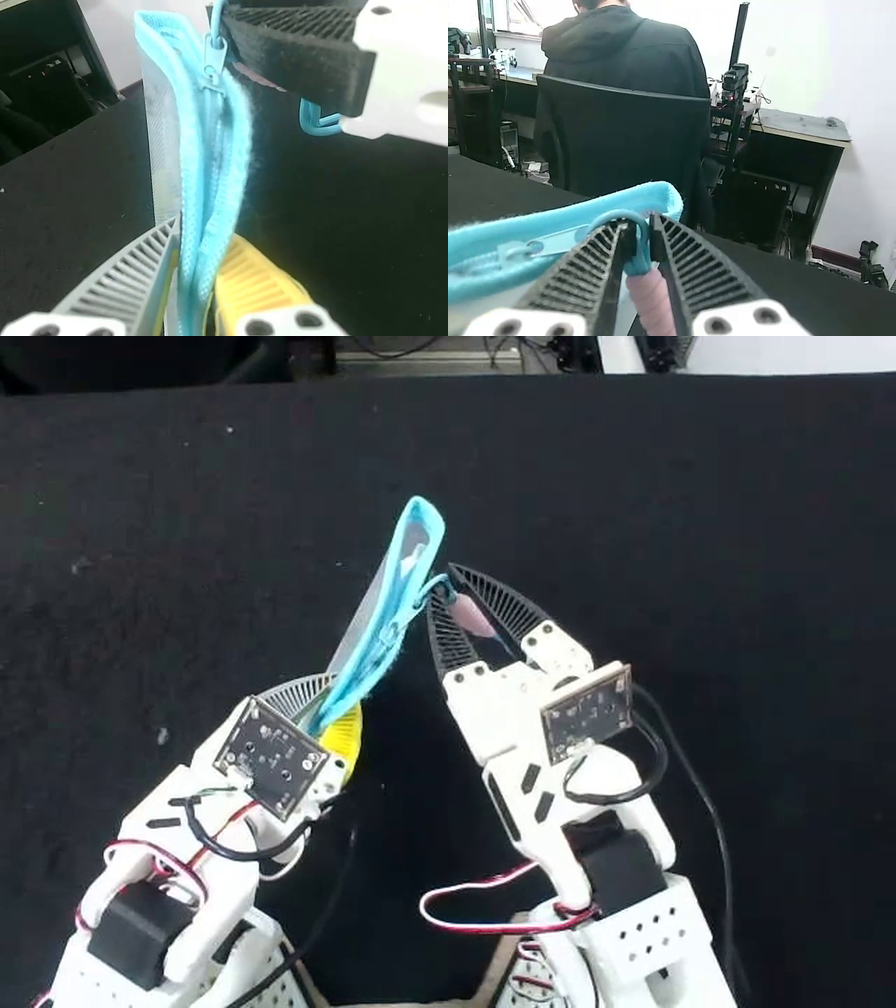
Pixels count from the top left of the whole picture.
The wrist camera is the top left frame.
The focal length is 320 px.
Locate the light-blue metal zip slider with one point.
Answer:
(216, 52)

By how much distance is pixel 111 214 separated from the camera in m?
0.334

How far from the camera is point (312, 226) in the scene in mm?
283

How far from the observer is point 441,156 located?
305 millimetres

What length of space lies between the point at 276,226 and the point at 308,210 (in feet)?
0.109

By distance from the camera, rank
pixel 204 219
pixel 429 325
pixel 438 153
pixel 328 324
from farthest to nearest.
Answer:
pixel 438 153 → pixel 429 325 → pixel 204 219 → pixel 328 324

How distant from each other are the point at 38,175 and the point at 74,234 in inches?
4.55

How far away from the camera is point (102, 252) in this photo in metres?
0.306

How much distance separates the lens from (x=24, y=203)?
36.8cm

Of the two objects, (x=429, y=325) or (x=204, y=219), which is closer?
(x=204, y=219)

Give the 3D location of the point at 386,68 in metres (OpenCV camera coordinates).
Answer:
(0.041, -0.023, 0.077)

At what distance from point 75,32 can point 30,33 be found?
182 mm

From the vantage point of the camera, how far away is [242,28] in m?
0.117

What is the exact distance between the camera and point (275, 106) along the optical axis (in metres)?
0.393

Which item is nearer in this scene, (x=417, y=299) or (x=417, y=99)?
(x=417, y=99)

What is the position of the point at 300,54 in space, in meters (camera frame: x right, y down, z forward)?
(0.025, -0.033, 0.095)

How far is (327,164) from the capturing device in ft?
1.061

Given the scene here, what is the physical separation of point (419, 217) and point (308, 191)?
0.093 meters
